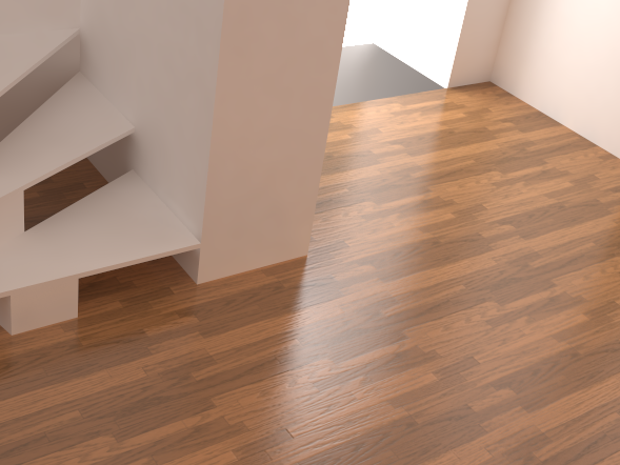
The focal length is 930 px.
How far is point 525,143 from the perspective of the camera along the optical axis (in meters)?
4.93

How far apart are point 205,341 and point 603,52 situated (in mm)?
2859

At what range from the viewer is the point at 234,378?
122 inches

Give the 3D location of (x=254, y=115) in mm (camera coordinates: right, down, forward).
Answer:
(-192, -405, 3213)

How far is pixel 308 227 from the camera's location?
3674mm

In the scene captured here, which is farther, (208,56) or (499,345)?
(499,345)

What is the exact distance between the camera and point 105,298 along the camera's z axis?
335cm

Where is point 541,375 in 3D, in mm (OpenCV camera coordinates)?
(825, 508, 3318)

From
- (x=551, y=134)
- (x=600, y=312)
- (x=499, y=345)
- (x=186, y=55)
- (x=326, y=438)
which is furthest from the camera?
(x=551, y=134)

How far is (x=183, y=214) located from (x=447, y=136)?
1897mm

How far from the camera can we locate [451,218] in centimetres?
416

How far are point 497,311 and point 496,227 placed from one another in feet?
2.10

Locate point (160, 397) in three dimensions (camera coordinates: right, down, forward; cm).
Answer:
(-47, 52, 297)

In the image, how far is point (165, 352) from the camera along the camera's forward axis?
3145 millimetres

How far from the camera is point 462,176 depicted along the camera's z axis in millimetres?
4513

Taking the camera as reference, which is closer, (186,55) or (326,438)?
(326,438)

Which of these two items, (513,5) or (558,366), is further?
(513,5)

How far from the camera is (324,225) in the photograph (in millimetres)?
3958

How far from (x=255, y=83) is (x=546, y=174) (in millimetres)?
2060

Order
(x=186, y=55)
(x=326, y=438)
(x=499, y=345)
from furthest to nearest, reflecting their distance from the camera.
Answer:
1. (x=499, y=345)
2. (x=186, y=55)
3. (x=326, y=438)

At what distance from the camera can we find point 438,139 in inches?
190

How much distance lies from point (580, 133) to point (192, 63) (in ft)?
8.96

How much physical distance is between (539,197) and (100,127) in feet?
6.87
